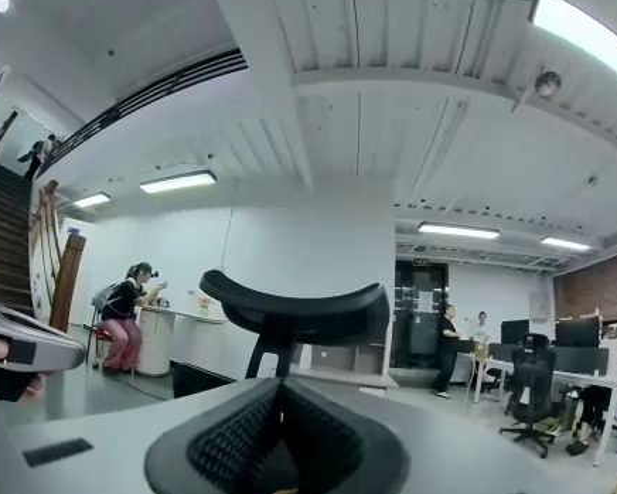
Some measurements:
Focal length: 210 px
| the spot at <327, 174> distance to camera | 2.7 m. |
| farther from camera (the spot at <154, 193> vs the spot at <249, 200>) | The spot at <154, 193>. |
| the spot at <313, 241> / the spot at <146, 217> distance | 2.9 m. |
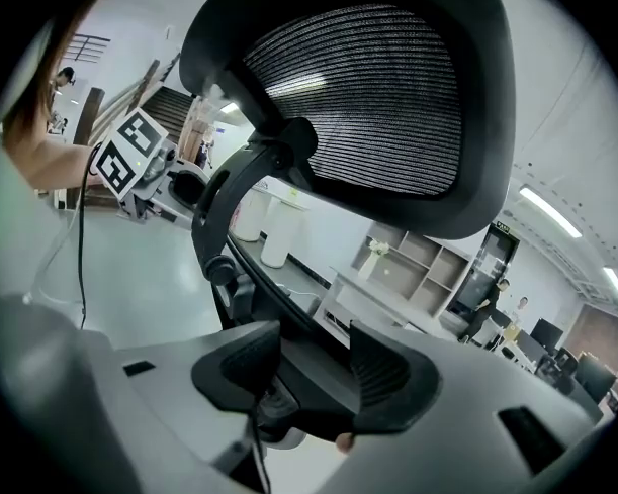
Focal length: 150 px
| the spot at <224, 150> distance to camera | 3.5 m. |
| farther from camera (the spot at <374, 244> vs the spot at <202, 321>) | The spot at <374, 244>. |
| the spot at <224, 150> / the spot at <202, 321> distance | 4.4 m. |
